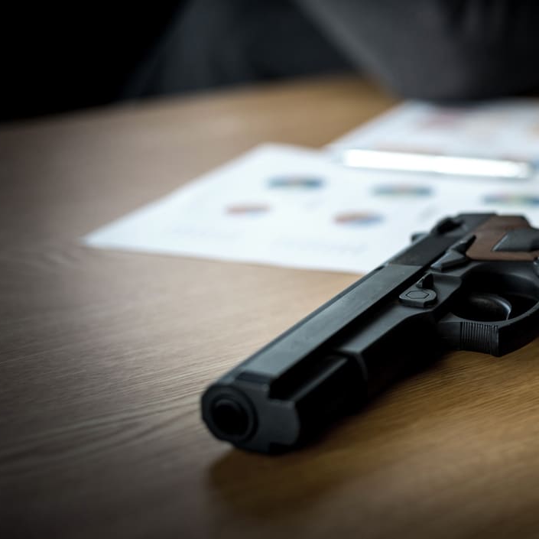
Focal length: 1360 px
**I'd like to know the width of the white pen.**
A gripper closing on the white pen needs an opening of about 0.9 cm.

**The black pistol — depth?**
The depth of the black pistol is 51.9 cm.

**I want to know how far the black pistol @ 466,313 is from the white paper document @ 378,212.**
The distance of the black pistol @ 466,313 from the white paper document @ 378,212 is about 15.4 cm.

